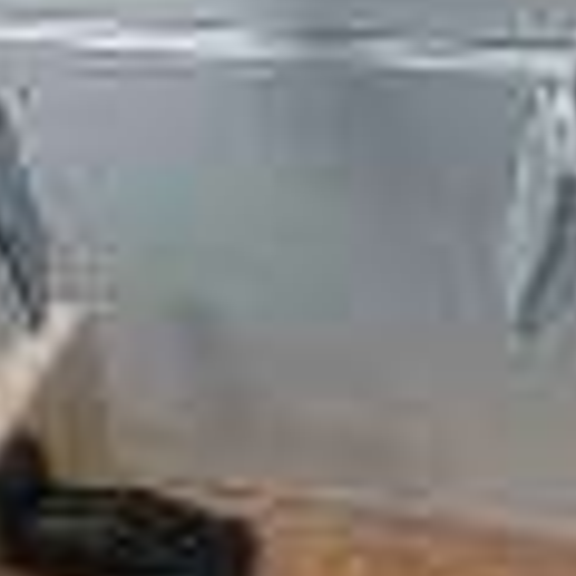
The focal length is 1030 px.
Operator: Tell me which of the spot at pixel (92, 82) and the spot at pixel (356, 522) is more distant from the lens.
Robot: The spot at pixel (356, 522)
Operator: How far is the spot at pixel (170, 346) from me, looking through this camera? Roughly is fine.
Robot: 47 centimeters
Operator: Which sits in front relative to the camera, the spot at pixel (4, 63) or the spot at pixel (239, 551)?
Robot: The spot at pixel (239, 551)
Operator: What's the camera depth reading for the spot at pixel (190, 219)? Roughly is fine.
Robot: 42 centimeters
